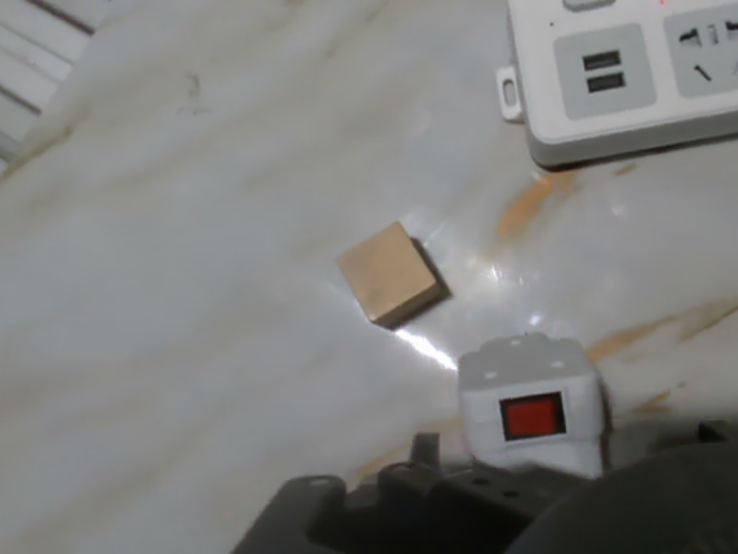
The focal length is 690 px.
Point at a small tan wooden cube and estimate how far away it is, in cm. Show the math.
Pixel: (391, 277)
Edges: (367, 241), (411, 313)
Size in pixels = sqrt((411 - 367)**2 + (313 - 241)**2) = 84 px
Real size ~ 3.3 cm
Distance = focal length * real size / size in pixels = 690 * 3.3 / 84 = 27.1 cm
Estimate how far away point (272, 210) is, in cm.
30.6
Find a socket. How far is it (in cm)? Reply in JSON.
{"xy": [715, 37], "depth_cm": 26.1}
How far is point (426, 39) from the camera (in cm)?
30.8
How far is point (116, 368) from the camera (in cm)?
30.5
